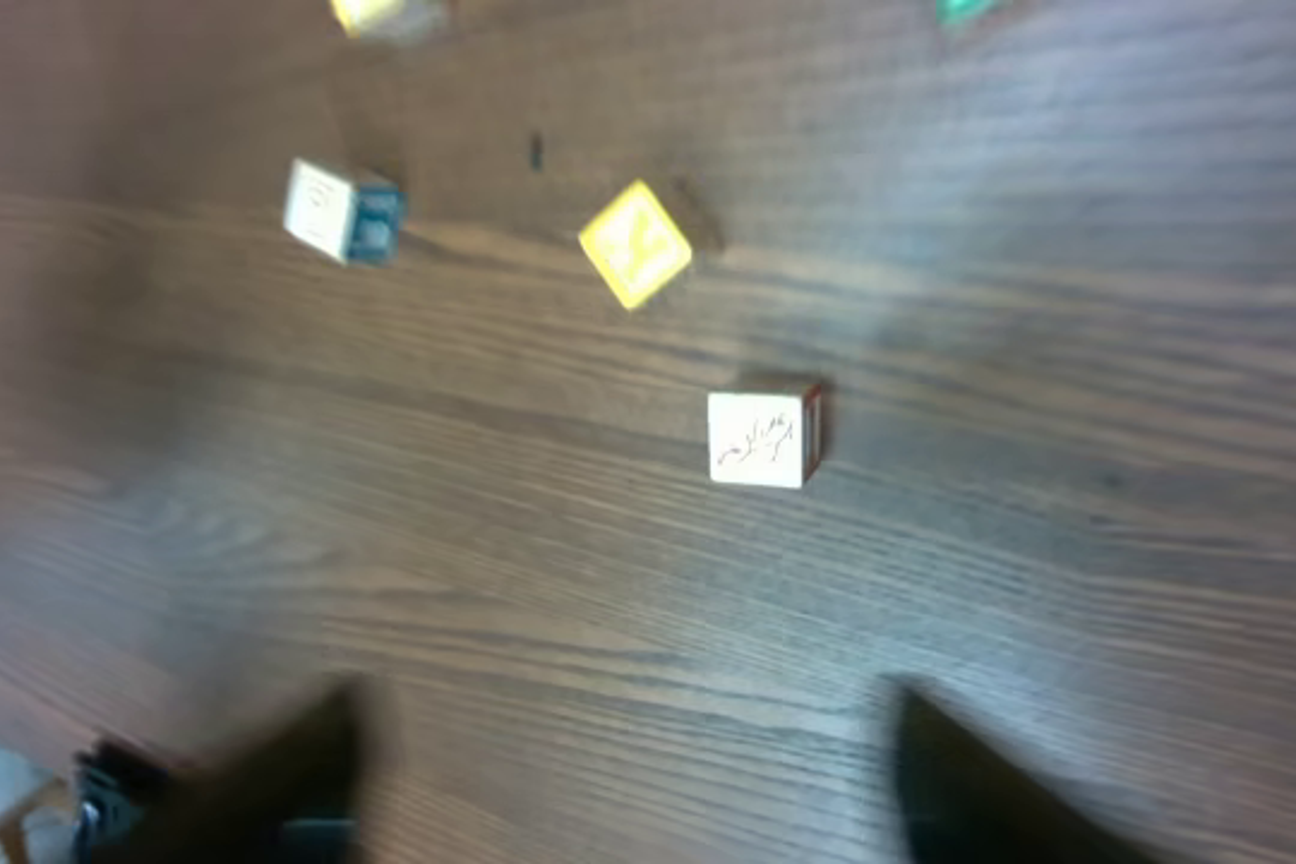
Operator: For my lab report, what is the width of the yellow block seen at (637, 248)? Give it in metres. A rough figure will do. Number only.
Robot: 0.03
